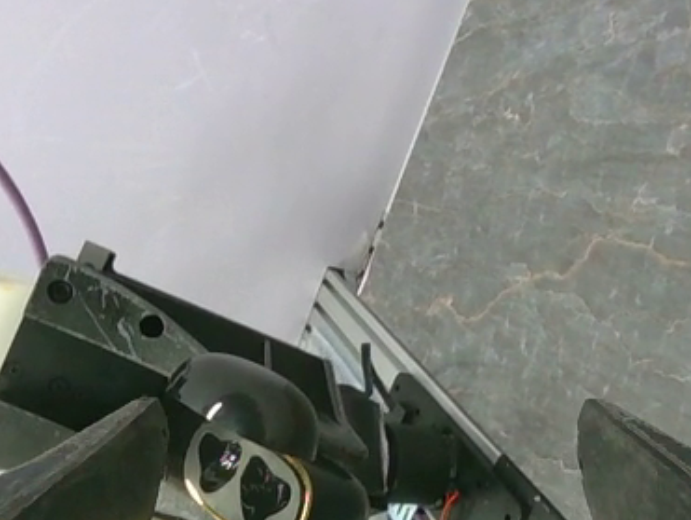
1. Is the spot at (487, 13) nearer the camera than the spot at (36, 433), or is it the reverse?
The spot at (36, 433)
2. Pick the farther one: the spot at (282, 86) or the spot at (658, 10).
The spot at (282, 86)
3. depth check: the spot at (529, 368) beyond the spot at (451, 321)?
No
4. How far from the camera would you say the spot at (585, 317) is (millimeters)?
489 millimeters
